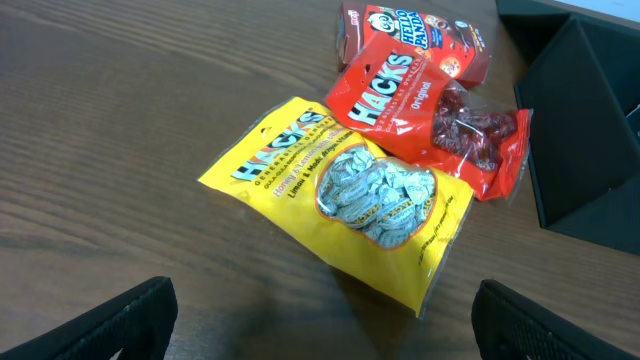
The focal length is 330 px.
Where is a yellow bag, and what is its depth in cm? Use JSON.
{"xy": [372, 210], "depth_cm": 18.9}
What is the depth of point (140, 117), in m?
0.25
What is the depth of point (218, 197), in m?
0.22
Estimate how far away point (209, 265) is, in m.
0.19
